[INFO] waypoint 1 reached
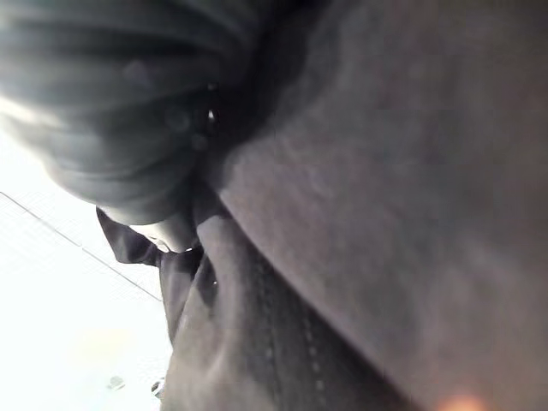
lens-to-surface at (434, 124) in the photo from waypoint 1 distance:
0.060 metres.
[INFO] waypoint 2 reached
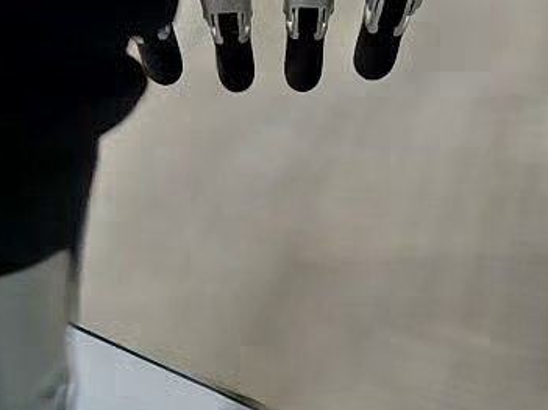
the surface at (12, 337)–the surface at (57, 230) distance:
0.019 metres.
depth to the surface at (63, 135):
0.063 metres.
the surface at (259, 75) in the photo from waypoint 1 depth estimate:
0.075 metres.
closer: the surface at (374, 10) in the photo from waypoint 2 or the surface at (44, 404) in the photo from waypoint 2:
The surface at (44, 404) in the photo from waypoint 2.
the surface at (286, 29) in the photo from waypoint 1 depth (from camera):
0.067 metres.
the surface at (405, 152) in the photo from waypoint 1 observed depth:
0.064 metres.
